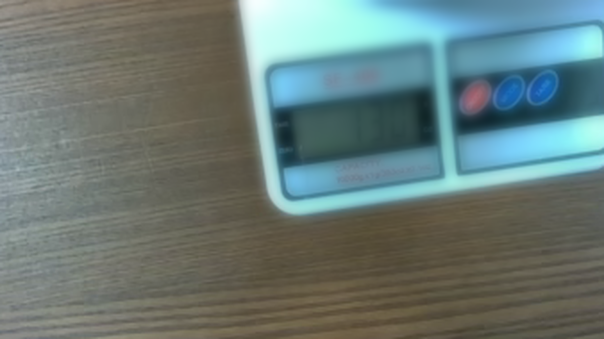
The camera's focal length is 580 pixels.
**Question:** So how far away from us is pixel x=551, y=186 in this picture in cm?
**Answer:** From the look of it, pixel x=551, y=186 is 26.0 cm from the camera.

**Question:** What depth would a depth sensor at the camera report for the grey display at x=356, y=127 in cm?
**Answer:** The grey display at x=356, y=127 is at a depth of 23.8 cm.

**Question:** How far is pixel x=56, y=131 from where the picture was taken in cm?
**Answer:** From the look of it, pixel x=56, y=131 is 25.2 cm from the camera.

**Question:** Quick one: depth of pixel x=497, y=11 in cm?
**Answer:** Pixel x=497, y=11 lies at roughly 23.5 cm from the camera.

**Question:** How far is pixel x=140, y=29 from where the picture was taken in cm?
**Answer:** The z-distance from the camera to pixel x=140, y=29 is 25.3 cm.

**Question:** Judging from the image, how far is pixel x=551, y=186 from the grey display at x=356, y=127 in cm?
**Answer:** The direct distance between pixel x=551, y=186 and the grey display at x=356, y=127 works out to 9.7 cm.

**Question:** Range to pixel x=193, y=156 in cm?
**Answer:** The distance between the lens and pixel x=193, y=156 is 25.4 cm.

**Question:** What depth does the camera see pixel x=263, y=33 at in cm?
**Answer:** Pixel x=263, y=33 lies at roughly 23.3 cm from the camera.

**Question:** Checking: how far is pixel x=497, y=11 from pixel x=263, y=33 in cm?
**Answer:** The vector from pixel x=497, y=11 to pixel x=263, y=33 has a length of 9.5 cm.

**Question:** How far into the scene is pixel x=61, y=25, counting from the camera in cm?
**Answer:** The distance from the camera to pixel x=61, y=25 is 25.2 cm.

